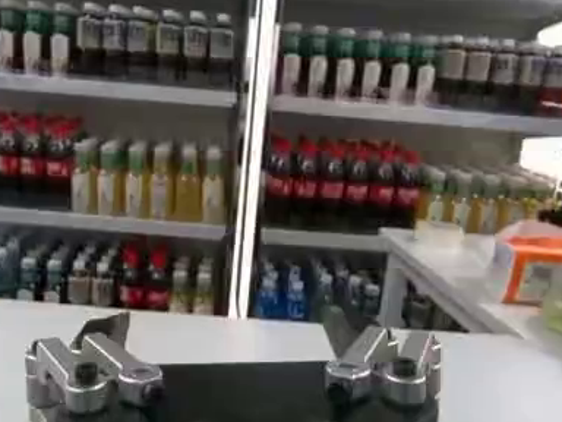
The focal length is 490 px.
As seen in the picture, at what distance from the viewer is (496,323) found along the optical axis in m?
0.73

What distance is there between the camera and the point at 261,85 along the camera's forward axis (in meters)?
1.15

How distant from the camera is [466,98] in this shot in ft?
4.66

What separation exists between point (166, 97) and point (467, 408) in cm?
102.8

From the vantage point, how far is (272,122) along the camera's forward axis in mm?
1586

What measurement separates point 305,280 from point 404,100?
57.5 cm

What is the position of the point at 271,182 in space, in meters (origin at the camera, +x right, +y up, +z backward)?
(-0.030, 0.077, -1.320)

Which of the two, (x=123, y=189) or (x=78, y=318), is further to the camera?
(x=123, y=189)

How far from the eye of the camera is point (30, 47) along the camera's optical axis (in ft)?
3.96

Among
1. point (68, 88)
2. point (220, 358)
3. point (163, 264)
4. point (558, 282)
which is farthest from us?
point (163, 264)

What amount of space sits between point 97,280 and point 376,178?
82.3cm

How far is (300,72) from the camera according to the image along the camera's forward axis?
1.34 m

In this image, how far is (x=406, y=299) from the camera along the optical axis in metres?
1.45

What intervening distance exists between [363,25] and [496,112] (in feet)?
1.58

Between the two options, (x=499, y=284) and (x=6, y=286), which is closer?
(x=499, y=284)

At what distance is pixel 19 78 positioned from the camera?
46.84 inches

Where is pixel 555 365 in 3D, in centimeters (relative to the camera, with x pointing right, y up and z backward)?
(31.0, -17.6, -59.1)

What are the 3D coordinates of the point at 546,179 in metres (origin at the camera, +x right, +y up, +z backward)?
(0.748, 0.089, -1.482)

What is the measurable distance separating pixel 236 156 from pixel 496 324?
0.72m

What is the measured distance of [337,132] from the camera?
5.417ft

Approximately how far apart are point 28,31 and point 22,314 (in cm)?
97.7

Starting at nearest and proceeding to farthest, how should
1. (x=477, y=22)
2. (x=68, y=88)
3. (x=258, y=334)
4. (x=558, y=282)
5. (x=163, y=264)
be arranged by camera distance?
(x=258, y=334), (x=558, y=282), (x=68, y=88), (x=163, y=264), (x=477, y=22)
